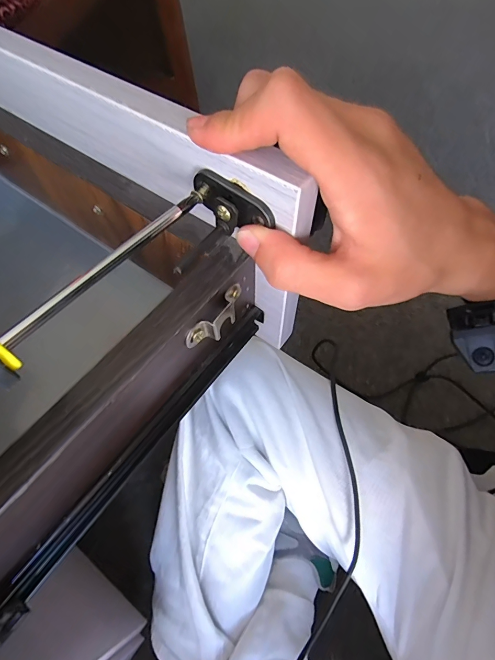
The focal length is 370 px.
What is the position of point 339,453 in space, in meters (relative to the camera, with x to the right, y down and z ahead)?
(0.097, 0.130, 0.386)

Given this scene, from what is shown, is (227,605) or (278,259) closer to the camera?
(278,259)

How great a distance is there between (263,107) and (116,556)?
0.595 meters

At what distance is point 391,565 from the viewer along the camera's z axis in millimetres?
381

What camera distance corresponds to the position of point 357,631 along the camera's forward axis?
0.496m

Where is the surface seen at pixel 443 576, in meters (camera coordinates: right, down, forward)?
(0.193, 0.242, 0.362)

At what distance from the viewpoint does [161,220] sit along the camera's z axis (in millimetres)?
154

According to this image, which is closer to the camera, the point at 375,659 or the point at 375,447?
the point at 375,447

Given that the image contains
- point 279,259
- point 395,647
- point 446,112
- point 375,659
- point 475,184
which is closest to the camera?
point 279,259

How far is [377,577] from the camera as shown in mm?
386

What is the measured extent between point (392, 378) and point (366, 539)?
0.324 meters

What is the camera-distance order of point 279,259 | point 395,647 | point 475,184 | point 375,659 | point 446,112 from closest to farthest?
point 279,259 → point 395,647 → point 375,659 → point 475,184 → point 446,112

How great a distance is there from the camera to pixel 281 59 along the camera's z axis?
5.402ft

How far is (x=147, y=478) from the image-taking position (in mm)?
571

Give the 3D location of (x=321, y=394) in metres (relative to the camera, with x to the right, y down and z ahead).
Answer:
(0.081, 0.071, 0.405)

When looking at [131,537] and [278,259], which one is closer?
[278,259]

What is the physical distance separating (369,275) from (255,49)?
1.921 meters

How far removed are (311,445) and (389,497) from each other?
0.098 metres

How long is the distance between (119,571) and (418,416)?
524 mm

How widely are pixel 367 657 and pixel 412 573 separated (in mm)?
218

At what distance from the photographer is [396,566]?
0.379 meters

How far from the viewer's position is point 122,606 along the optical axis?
426mm

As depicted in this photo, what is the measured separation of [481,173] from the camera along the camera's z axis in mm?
943
